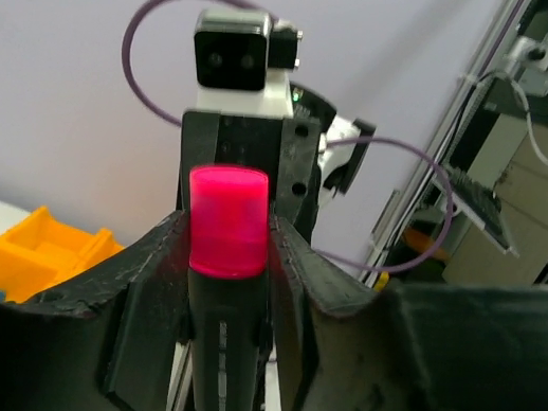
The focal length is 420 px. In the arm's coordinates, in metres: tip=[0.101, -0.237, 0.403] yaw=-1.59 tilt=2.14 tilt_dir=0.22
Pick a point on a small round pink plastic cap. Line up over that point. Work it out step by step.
Small round pink plastic cap: pixel (230, 195)
Where the gripper would land: (190, 316)
Gap right in the image ≈ -0.004 m
Gap up in the image ≈ -0.014 m (as if seen from straight overhead; perspective puts the point's pixel above the landing spot)
Image right, in the arm's axes = (cos(yaw), sin(yaw)) = (cos(-1.59), sin(-1.59)) = (-0.019, -1.000)
Image up, in the arm's axes = (-sin(yaw), cos(yaw)) = (1.000, -0.019)
Move = gap right × image right + gap up × image up = -0.004 × (-0.019, -1.000) + (-0.014) × (1.000, -0.019) = (-0.014, 0.004) m
Goal = tip + move = (0.101, -0.237) + (-0.014, 0.004) = (0.087, -0.233) m
Length of the move = √((-0.014)² + 0.004²) = 0.015 m
Lined up already (within 0.02 m)? 0.015 < 0.02, so yes
